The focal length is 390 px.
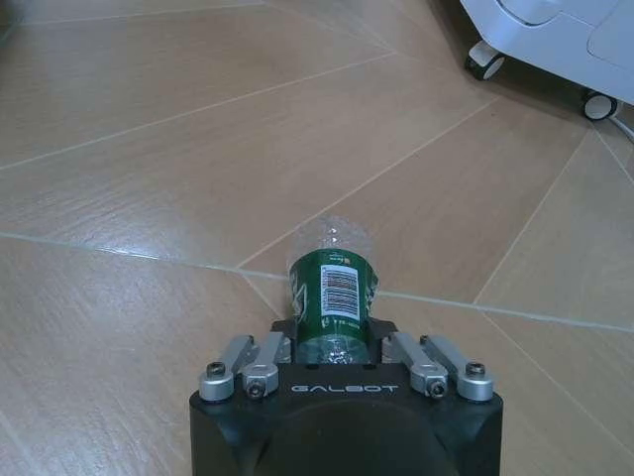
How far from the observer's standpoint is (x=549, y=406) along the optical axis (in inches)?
11.54

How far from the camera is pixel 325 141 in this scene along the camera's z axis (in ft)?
1.267

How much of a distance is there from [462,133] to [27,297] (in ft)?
1.565

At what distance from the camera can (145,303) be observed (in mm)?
238

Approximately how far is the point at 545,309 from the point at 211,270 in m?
0.301

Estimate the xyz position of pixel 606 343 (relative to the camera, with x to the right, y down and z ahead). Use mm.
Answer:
(273, 95, 355)

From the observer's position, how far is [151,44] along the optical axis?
1.251 ft

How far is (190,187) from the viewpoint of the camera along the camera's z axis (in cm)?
30.0

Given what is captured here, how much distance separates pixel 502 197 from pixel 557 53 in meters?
0.263

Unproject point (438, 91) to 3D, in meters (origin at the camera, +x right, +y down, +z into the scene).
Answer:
(0.174, -0.207, 0.532)

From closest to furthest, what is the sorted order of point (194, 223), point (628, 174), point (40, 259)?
point (40, 259), point (194, 223), point (628, 174)

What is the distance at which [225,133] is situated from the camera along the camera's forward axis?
0.345m

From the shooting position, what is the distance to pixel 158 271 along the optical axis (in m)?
0.253

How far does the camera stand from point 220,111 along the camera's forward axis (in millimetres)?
359

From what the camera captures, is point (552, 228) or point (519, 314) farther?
point (552, 228)

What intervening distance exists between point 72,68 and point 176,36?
118 millimetres

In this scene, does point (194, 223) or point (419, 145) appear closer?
point (194, 223)

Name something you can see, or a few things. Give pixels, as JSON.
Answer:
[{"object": "small clear bottle", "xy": [334, 298]}]
